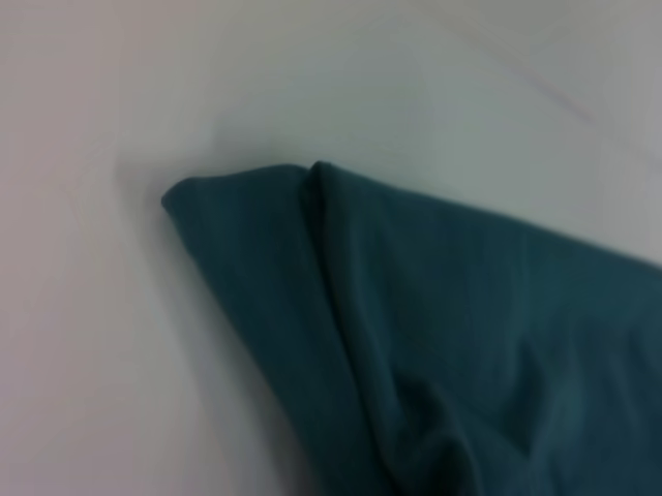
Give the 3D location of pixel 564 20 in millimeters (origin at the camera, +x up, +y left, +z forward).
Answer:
(163, -168, 446)

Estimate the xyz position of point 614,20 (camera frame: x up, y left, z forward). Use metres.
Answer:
(0.185, -0.231, 0.507)

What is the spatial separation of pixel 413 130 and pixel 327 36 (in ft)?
0.190

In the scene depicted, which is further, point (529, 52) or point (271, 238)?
point (529, 52)

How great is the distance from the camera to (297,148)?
24.7 cm

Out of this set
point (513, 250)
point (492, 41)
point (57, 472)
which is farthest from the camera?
point (492, 41)

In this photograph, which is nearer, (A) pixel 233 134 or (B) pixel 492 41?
(A) pixel 233 134

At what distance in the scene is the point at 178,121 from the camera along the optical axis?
21.8 cm

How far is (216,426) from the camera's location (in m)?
0.191

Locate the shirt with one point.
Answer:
(434, 330)

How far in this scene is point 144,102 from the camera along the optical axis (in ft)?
0.693

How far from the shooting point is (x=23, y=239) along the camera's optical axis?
17.3 centimetres

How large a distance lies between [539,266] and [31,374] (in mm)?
239

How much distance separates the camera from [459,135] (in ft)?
1.043

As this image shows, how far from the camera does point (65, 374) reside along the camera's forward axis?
0.555ft

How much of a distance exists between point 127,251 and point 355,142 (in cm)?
11.6

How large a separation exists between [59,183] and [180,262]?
0.139 ft

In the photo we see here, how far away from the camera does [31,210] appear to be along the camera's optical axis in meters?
0.177
